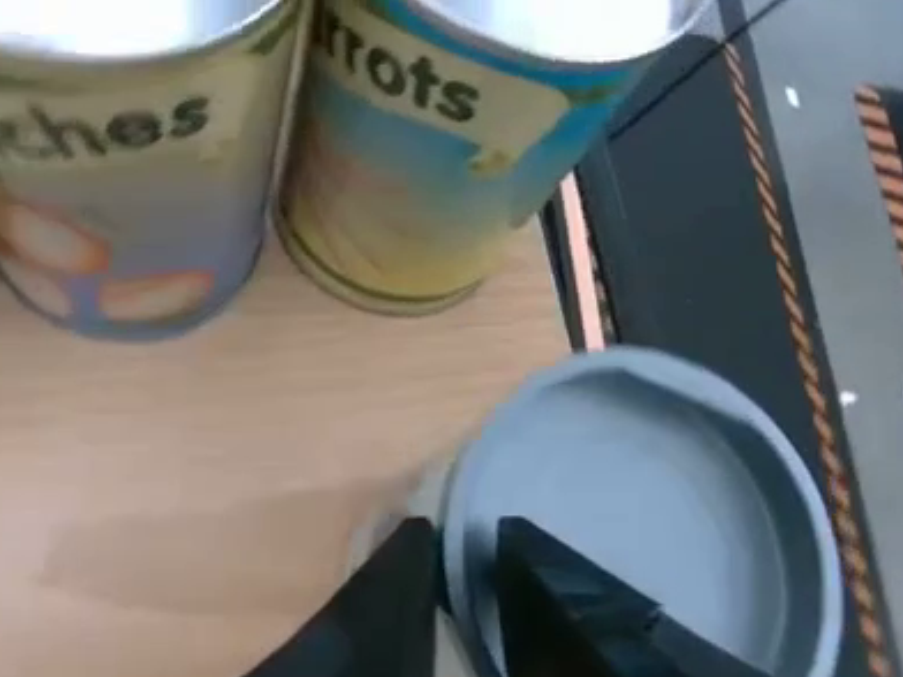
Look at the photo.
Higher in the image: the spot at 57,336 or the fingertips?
The spot at 57,336.

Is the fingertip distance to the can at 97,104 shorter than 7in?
Yes.

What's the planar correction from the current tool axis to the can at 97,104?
Left: 2.0in; up: 2.4in.

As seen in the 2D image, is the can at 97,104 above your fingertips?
Yes.

